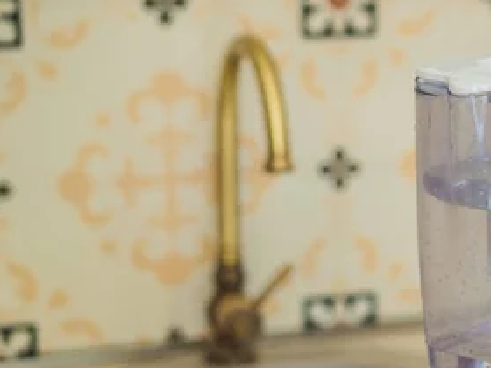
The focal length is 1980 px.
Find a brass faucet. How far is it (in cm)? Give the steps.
Position in the image: (232, 274)
Edges: (232, 361), (253, 35)
Span in the image = √((253 − 232)² + (361 − 35)²) = 327 px
Actual span ≈ 31.8 cm
Depth = focal length × actual span / span in the image = 1980 × 31.8 / 327 = 192.6 cm
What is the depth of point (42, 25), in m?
1.871
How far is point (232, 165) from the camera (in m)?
1.905
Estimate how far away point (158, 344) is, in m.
1.975
